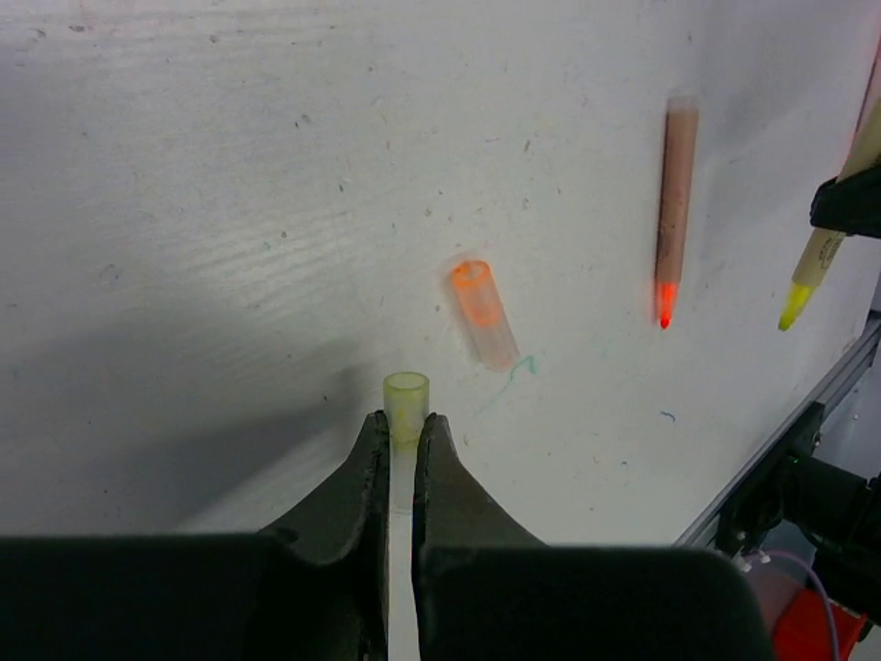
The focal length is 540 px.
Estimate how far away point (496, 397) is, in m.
0.203
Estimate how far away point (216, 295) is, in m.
0.124
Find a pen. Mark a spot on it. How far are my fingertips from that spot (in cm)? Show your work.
Where the fingertips would meet: at (419, 423), depth ≈ 14.8 cm
Pen: at (680, 137), depth ≈ 22.2 cm
Ahead = object depth − fingertip depth = 22.2 − 14.8 = 7.4 cm
Right of the fingertips ≈ 10.5 cm
Down from the fingertips ≈ -10.7 cm
Total distance = √(ahead² + right² + down²) = √(7.4² + 10.5² + (-10.7)²) = 16.7 cm
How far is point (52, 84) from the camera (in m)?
0.094
